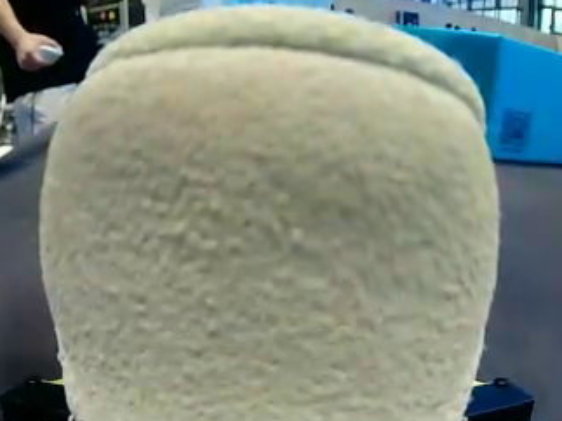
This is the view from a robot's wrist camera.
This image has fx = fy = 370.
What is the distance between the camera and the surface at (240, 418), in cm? 4.7 cm
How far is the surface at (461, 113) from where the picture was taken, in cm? 4.8 cm
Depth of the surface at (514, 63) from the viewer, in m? 0.312 m
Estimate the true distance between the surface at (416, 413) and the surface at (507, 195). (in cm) 30.4 cm
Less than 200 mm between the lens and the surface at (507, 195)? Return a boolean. false
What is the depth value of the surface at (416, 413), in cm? 5.0 cm
